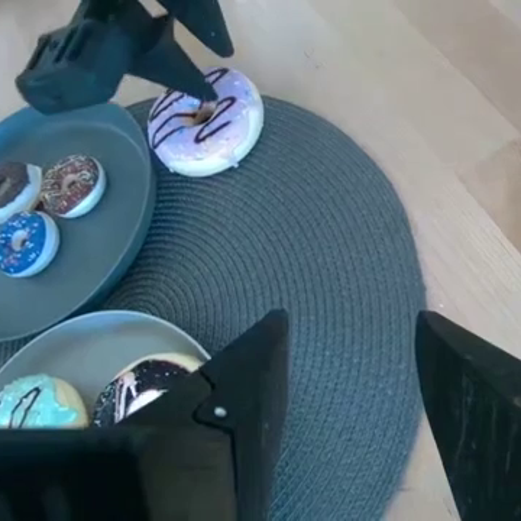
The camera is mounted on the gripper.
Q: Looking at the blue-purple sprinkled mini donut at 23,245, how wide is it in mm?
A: 49
